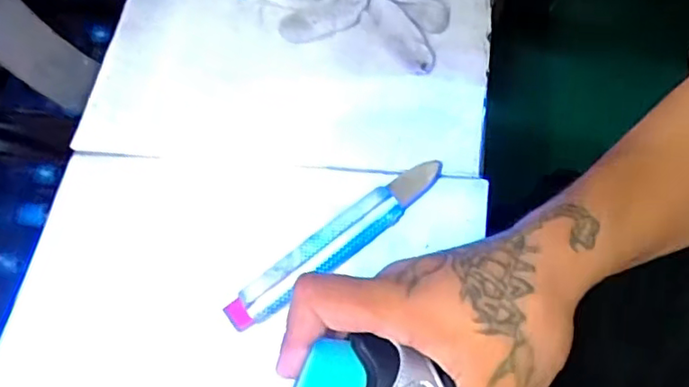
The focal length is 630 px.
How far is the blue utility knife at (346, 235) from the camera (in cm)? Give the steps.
Edge pixels: (230, 324), (440, 163)
Real size parallel to the image plane ≈ 17.1 cm
Size in pixels = √((440 − 230)² + (324 − 163)²) = 265 px
Distance = focal length × real size / size in pixels = 630 × 17.1 / 265 = 40.7 cm
